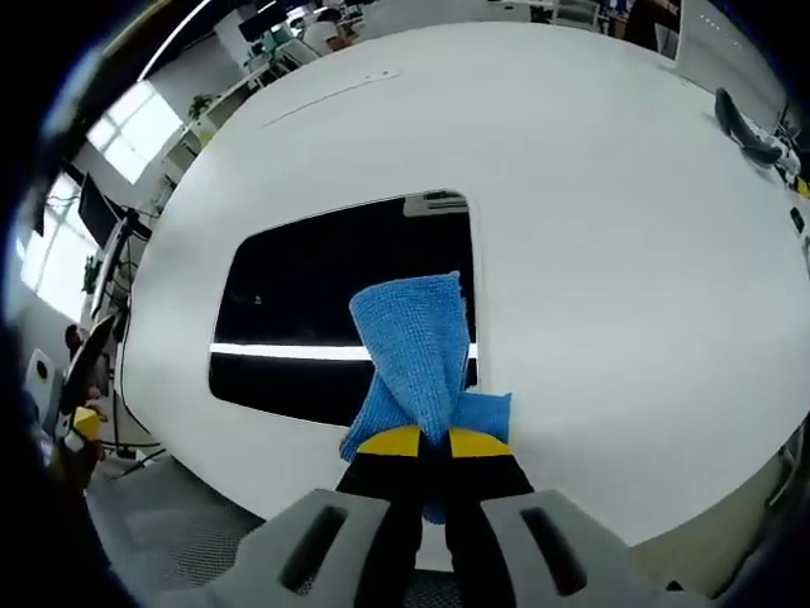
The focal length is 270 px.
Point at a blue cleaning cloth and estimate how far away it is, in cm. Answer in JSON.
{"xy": [409, 319], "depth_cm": 11.2}
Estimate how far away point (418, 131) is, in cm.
22.3
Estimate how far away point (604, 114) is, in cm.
18.9
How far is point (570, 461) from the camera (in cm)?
11.1
